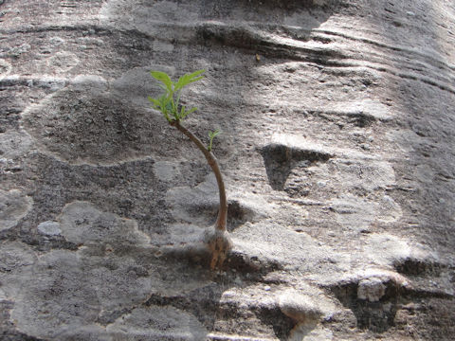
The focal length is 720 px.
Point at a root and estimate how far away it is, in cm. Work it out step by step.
Location: (217, 246)
Opposite edges: (216, 229), (219, 268)
Size in the image = √((219 − 216)² + (268 − 229)²) = 39 px
Actual size ≈ 2.5 cm
Distance from the camera = focal length × actual size / size in the image = 720 × 2.5 / 39 = 46.2 cm
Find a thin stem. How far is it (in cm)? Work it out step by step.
Location: (215, 170)
Opposite edges: (177, 120), (225, 230)
Size in the image = √((225 − 177)² + (230 − 120)²) = 120 px
Actual size ≈ 7.6 cm
Distance from the camera = focal length × actual size / size in the image = 720 × 7.6 / 120 = 45.6 cm
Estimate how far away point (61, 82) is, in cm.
53.7
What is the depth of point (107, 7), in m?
0.598
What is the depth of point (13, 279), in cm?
43.9
